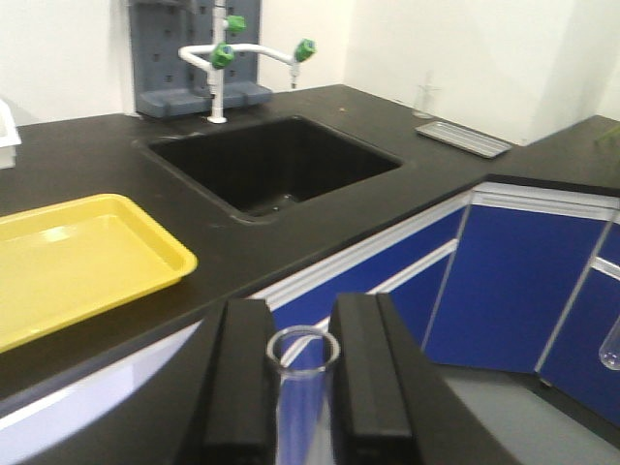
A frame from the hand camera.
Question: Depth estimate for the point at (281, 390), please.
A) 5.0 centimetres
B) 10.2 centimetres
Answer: B)

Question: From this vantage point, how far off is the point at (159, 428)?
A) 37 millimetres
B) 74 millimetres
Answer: B)

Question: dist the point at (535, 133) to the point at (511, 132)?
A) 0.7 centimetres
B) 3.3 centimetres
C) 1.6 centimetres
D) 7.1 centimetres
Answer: D)

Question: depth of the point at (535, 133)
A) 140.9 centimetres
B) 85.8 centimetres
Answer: A)

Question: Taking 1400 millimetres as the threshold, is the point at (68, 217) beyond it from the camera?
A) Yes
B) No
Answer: B)

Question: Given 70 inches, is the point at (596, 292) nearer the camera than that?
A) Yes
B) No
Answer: A)

